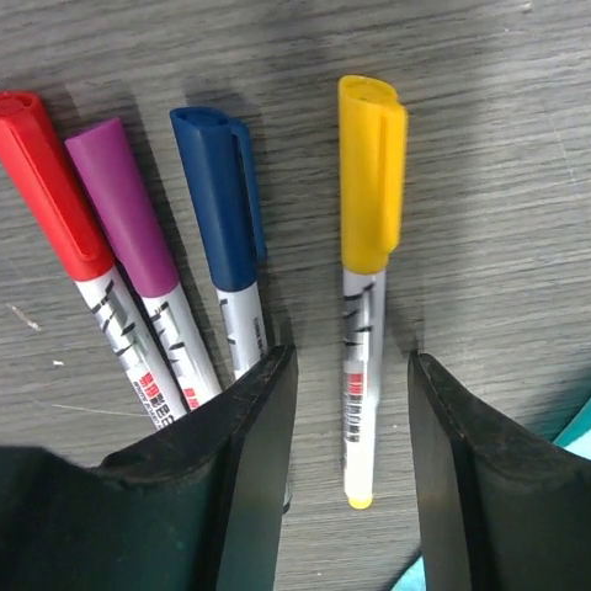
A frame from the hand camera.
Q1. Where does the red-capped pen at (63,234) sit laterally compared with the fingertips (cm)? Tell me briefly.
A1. Probably 6.3cm to the left.

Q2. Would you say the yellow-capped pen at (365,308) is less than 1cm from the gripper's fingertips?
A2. No

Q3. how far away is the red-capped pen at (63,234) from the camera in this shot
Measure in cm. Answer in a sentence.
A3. Its depth is about 11.7cm.

